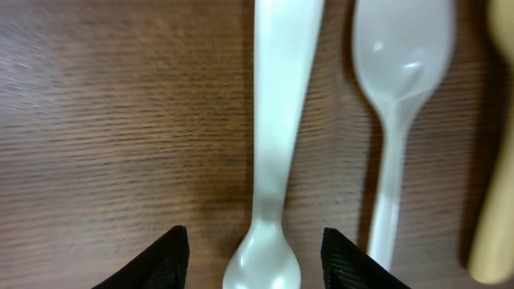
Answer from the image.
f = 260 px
If someone pokes the right side of the yellow spoon at (491, 258) from the camera's perspective, does it slide farther or closer with respect to the white spoon at (402, 45)?
Answer:
closer
From the camera's view, which way should the white spoon at (402, 45) not be slid if it is meant to get closer to the yellow spoon at (491, 258) sideways: right or left?
Answer:
left
